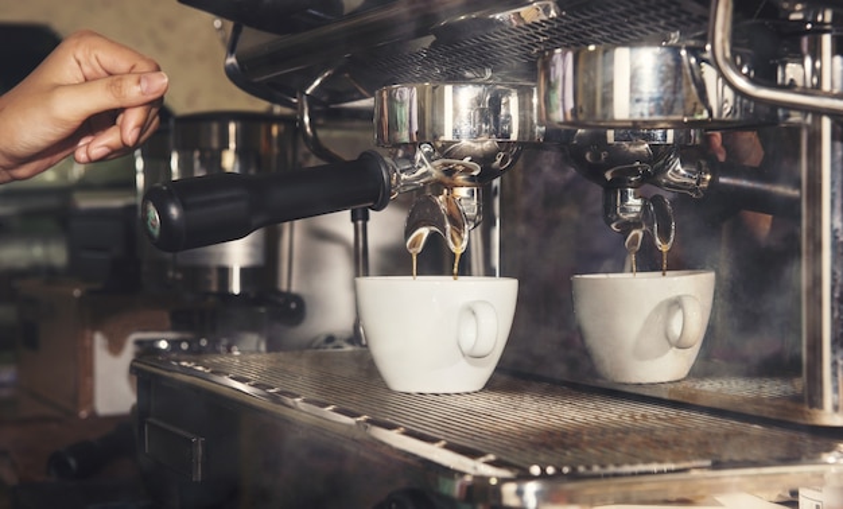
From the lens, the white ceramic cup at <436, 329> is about 34.5 in away.
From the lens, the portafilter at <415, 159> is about 34.3 in away.
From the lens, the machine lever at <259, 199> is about 32.1 in away.
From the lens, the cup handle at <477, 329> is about 34.5 in away.
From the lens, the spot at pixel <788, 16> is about 31.1 in away.
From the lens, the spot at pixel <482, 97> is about 33.7 in away.
